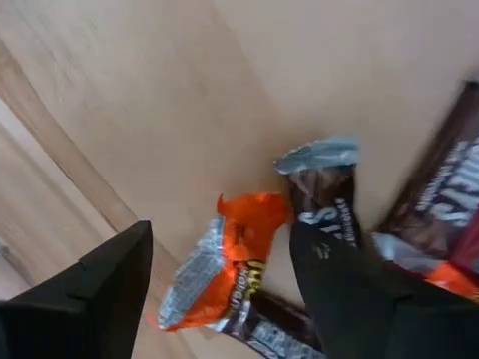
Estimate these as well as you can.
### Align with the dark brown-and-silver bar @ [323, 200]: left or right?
The dark brown-and-silver bar @ [323, 200]? right.

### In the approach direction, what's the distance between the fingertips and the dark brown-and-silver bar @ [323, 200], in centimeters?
Approx. 2 centimeters.

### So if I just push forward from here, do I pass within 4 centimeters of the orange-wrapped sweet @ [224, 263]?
Yes.

